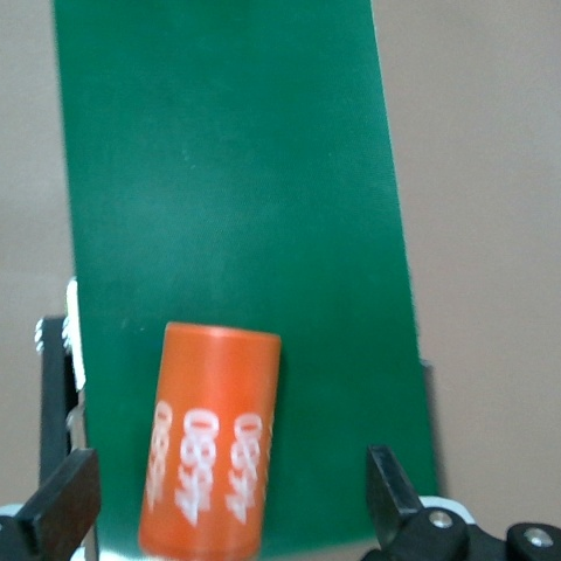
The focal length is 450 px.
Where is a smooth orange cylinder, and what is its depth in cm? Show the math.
Pixel: (209, 450)
Opposite edges: (152, 438), (269, 451)
Size in the image = √((269 - 152)² + (451 - 438)²) = 118 px
Real size ≈ 4.5 cm
Depth = focal length × real size / size in the image = 450 × 4.5 / 118 = 17.2 cm
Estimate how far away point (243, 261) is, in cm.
20.3
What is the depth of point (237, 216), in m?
0.20
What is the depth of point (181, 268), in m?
0.20
